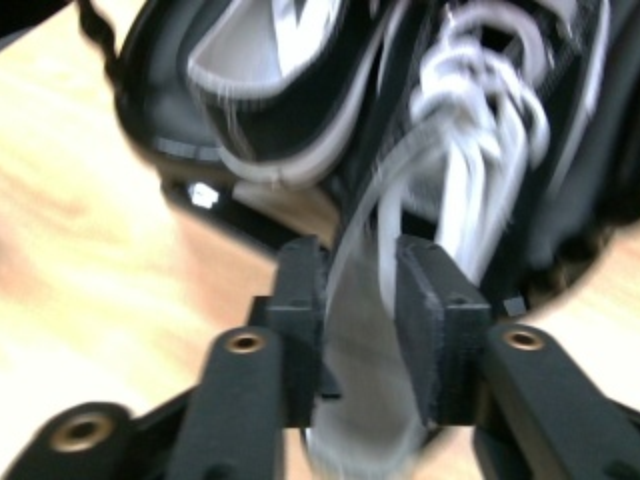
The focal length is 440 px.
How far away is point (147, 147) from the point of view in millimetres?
241

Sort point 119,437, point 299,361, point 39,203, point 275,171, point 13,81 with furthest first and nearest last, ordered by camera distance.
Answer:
point 13,81, point 39,203, point 275,171, point 299,361, point 119,437

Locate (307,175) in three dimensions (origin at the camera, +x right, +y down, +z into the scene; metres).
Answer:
(-0.006, -0.031, 0.205)

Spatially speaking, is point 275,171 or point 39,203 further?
point 39,203

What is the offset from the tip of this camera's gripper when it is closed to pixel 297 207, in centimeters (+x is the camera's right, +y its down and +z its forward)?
(-2.7, -3.2, 22.5)

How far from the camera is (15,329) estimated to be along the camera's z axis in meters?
0.301

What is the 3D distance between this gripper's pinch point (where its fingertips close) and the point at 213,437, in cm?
6.7

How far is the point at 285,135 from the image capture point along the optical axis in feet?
0.622

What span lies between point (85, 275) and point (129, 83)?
149 mm

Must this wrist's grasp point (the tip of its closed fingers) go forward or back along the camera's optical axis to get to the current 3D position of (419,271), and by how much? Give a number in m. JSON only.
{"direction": "back", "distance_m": 0.025}

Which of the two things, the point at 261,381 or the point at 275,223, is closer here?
the point at 261,381

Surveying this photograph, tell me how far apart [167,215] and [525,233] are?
26.8 cm

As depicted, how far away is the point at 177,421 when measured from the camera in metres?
0.064

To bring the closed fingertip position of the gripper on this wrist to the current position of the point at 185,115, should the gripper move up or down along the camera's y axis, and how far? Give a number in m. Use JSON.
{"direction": "up", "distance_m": 0.080}

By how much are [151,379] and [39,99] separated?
30.0 cm

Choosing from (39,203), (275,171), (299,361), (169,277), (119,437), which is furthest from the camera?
(39,203)

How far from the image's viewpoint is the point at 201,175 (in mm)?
240

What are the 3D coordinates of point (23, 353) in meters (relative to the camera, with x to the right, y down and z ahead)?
(-0.200, 0.076, 0.293)

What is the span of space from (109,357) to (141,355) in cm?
2.2

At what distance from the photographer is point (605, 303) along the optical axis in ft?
0.983

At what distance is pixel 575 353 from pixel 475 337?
0.854 ft

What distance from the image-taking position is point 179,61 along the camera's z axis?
265 millimetres

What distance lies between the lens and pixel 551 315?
29.6 cm

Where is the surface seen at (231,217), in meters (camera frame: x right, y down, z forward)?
(-0.068, -0.018, 0.332)

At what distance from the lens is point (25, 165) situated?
1.217ft

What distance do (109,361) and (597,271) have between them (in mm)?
346

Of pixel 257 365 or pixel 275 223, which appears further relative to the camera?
pixel 275 223
